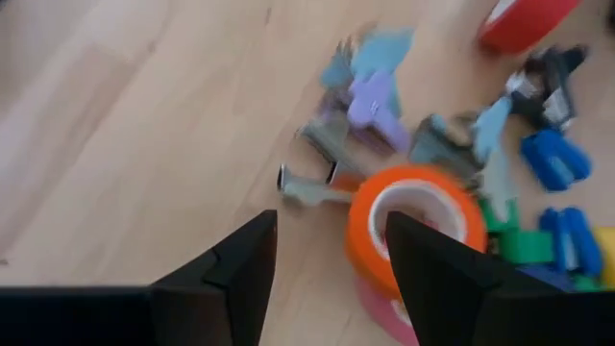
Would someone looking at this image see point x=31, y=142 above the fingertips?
yep
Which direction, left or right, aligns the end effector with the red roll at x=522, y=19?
right
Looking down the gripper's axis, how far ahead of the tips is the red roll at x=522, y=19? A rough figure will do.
approximately 10 centimetres
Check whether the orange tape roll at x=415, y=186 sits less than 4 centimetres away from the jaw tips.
nope
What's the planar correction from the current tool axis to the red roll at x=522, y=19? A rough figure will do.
right 11 centimetres / up 8 centimetres
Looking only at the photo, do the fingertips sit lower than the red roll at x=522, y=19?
yep
